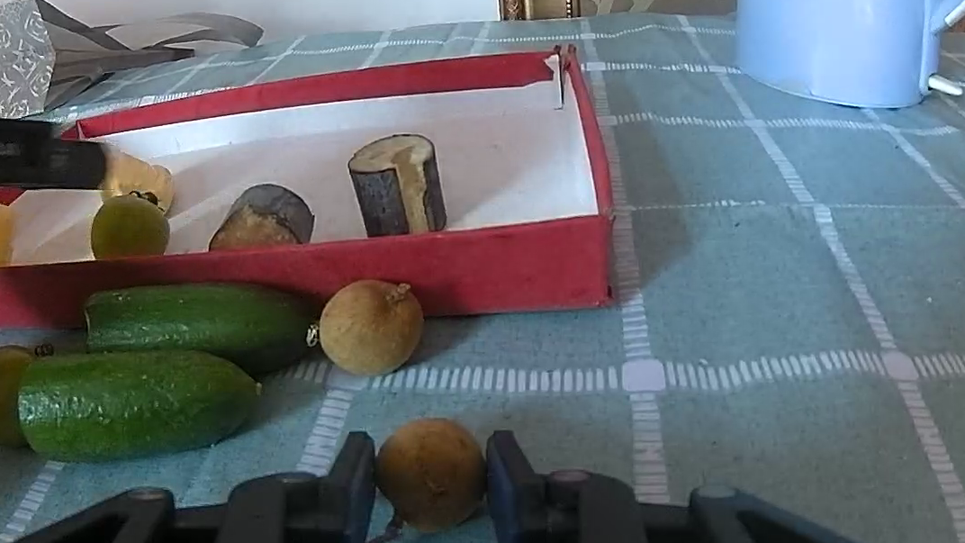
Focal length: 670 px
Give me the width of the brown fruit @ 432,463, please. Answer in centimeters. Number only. 2.2
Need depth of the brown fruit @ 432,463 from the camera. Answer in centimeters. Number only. 13.3
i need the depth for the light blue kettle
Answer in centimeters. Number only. 33.7
